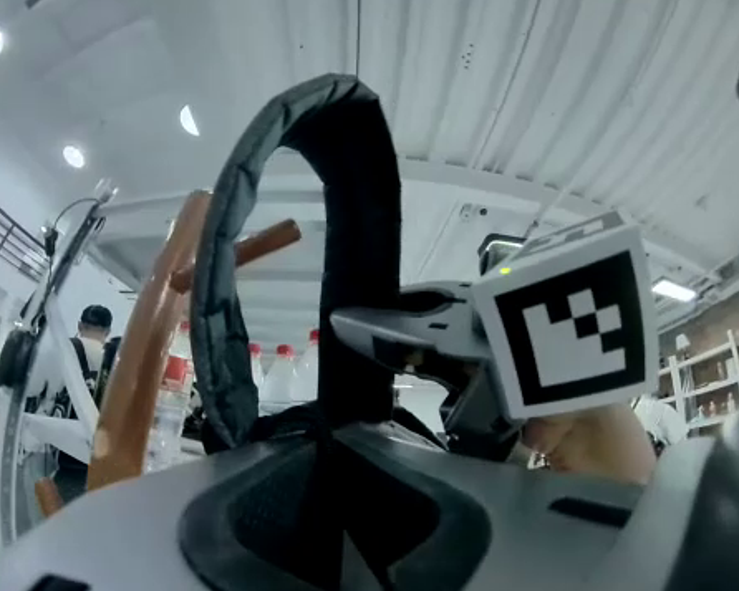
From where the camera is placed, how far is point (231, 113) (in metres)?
1.031

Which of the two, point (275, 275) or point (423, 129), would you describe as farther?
point (423, 129)

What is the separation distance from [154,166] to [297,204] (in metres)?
1.646

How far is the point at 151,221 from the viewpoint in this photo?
0.386 metres

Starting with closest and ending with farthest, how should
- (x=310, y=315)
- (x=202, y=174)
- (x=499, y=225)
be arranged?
(x=310, y=315) < (x=202, y=174) < (x=499, y=225)

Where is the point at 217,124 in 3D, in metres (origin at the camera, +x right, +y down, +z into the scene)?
(-0.779, -0.958, 1.071)

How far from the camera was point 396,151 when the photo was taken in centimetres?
134.3

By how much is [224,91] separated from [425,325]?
1.476m

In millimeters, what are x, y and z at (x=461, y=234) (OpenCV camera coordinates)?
(728, -484, 1953)

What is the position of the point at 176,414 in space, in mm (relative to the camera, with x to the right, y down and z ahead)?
(-282, 177, 278)

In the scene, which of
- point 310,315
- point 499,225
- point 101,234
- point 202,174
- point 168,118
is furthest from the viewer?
point 499,225

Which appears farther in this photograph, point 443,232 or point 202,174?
point 443,232

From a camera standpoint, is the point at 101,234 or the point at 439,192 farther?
the point at 439,192

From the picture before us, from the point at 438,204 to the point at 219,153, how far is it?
1.438 meters

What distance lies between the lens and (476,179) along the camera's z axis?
1.390 metres

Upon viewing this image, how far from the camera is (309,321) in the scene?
827mm

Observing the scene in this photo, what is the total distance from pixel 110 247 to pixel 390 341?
2.197ft

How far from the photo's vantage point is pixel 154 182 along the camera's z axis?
4.311 ft

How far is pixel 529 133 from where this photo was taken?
1191 mm

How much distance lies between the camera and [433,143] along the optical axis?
1.294m

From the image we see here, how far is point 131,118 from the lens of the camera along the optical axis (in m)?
0.873

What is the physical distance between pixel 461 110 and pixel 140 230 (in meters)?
1.437

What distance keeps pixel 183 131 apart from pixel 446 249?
6.750 feet
